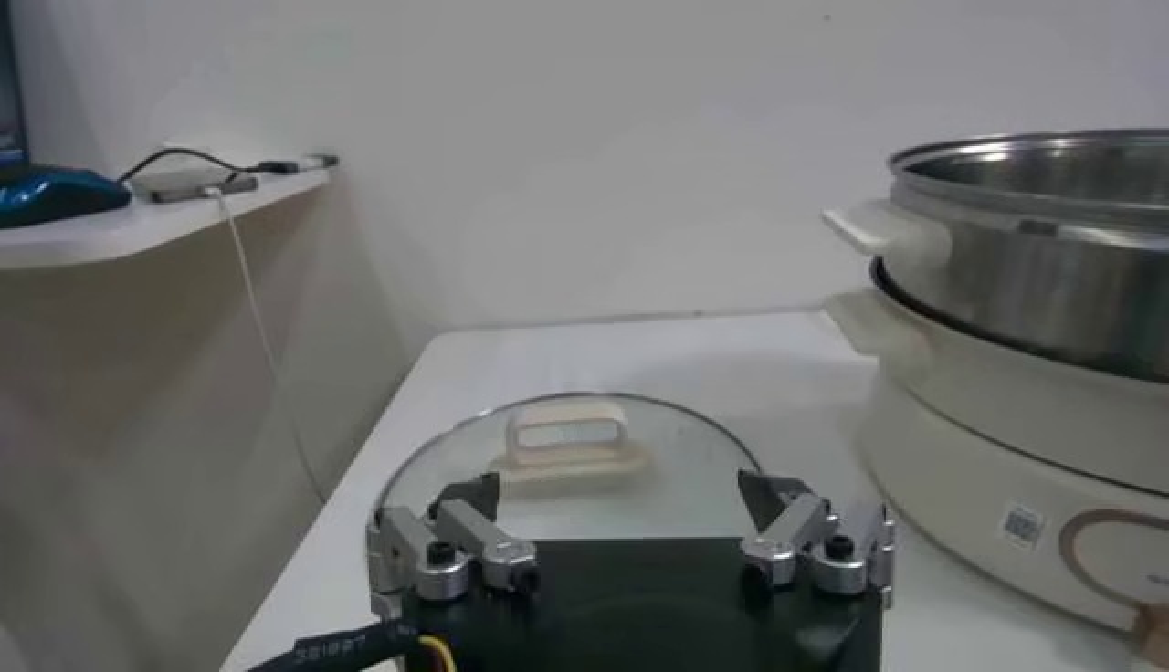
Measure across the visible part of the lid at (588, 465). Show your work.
True size: about 28.0 cm
Edges: (406, 465), (757, 465)
Size in the image = 757 - 406 = 351 px
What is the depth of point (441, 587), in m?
0.15
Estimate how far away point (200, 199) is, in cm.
49.7
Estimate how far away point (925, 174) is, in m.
0.42
